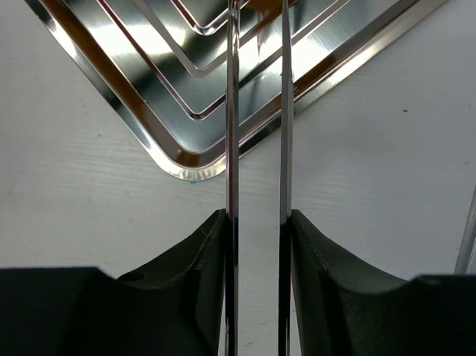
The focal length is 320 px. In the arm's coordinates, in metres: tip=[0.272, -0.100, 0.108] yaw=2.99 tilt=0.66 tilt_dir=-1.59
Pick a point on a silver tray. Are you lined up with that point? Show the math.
Silver tray: at (142, 28)
Spot straight below the gripper: (272, 160)
Offset right in the picture ≈ -0.096 m
Offset up in the picture ≈ 0.098 m
Picture right, in the arm's axes = (cos(yaw), sin(yaw)) = (cos(2.99), sin(2.99)) = (-0.989, 0.151)
Picture up, in the arm's axes = (-sin(yaw), cos(yaw)) = (-0.151, -0.989)
Move = offset right × picture right + offset up × picture up = -0.096 × (-0.989, 0.151) + 0.098 × (-0.151, -0.989) = (0.080, -0.111) m
New position = tip + move = (0.272, -0.100) + (0.080, -0.111) = (0.352, -0.211) m
Distance to move = √(0.080² + (-0.111)²) = 0.137 m
Lined up (within 0.02 m)? 0.137 ≥ 0.02, so no
